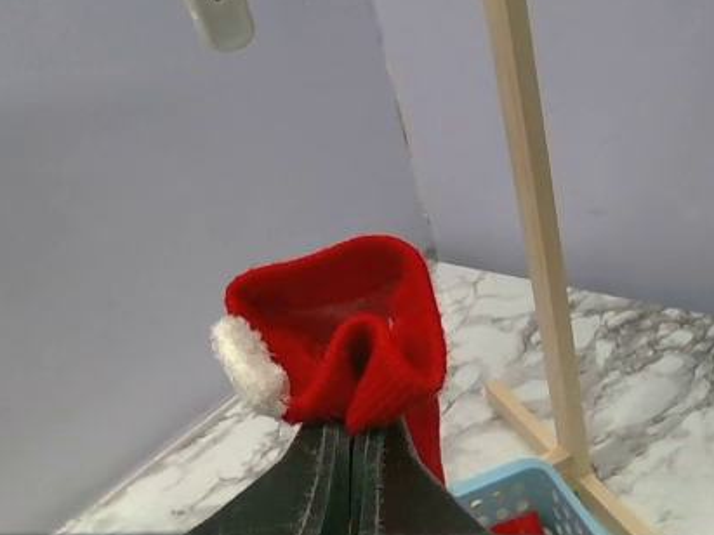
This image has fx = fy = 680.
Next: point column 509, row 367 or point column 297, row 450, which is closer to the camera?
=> point column 297, row 450
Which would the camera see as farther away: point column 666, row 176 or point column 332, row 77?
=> point column 332, row 77
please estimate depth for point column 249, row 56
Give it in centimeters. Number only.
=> 72.0
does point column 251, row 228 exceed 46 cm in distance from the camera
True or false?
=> True.
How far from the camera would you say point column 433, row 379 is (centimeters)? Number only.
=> 11.8
